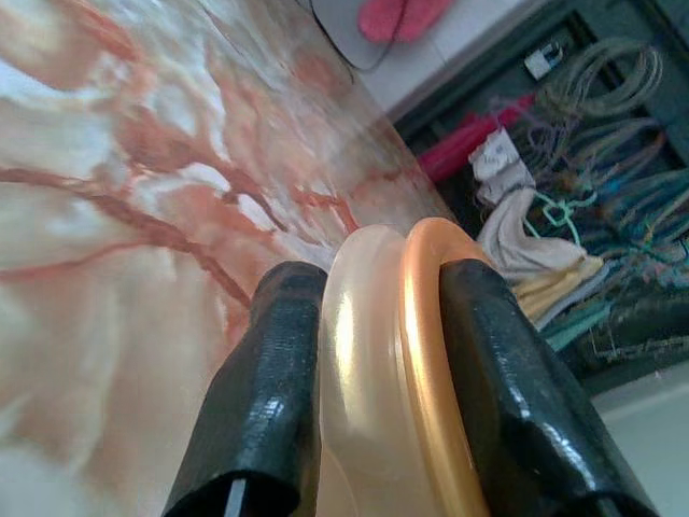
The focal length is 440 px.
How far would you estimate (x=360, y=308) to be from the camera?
0.07 m

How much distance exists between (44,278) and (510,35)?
106.7cm

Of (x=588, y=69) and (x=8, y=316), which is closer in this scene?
(x=8, y=316)

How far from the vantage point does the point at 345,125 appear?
57.2 cm

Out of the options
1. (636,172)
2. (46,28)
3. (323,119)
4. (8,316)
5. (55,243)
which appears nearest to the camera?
(8,316)

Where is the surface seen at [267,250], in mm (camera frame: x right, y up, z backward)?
(-47, 4, -258)

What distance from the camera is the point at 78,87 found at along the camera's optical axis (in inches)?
8.14

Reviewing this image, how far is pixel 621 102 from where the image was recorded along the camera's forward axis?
0.90 metres

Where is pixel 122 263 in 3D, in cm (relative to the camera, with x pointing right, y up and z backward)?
(-8.9, -0.2, -17.1)

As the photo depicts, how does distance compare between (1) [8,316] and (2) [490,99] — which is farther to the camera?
(2) [490,99]

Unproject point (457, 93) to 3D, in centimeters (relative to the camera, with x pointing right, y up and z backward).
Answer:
(25.6, 38.5, -101.5)

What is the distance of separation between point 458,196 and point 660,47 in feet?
1.63

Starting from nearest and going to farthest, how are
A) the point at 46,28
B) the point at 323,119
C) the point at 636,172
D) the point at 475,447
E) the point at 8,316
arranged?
the point at 475,447, the point at 8,316, the point at 46,28, the point at 323,119, the point at 636,172

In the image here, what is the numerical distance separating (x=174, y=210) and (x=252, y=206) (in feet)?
0.21

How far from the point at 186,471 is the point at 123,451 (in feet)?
0.31

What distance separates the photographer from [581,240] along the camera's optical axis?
90.6 cm

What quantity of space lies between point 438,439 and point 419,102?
3.472ft

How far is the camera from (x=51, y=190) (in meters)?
0.16

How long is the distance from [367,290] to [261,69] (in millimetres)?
410

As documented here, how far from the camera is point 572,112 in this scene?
2.982ft

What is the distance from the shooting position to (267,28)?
52.8cm

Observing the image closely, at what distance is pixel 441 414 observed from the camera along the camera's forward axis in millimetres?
65

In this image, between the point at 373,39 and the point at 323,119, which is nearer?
the point at 323,119
